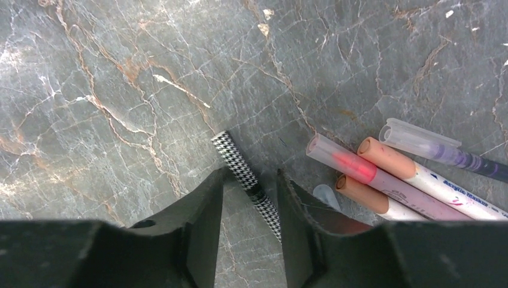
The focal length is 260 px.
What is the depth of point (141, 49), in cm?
13.3
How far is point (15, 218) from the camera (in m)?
0.164
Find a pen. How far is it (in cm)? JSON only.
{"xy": [401, 135], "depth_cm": 13.7}
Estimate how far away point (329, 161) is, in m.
0.140
